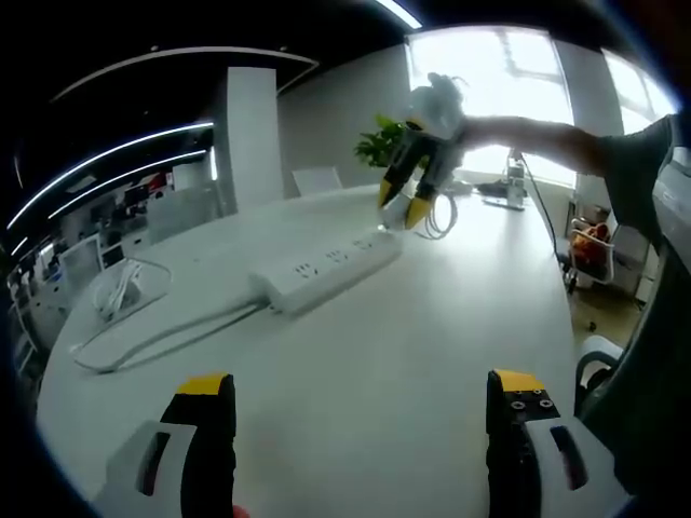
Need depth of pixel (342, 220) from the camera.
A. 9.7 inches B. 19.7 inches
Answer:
B
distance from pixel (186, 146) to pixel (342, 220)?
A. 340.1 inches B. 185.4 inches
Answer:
B
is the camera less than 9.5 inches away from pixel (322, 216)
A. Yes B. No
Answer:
B
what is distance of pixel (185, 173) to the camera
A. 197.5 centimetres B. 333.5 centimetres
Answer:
B
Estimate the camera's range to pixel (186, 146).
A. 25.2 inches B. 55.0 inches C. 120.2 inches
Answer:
C
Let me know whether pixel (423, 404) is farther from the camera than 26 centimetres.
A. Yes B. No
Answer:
B
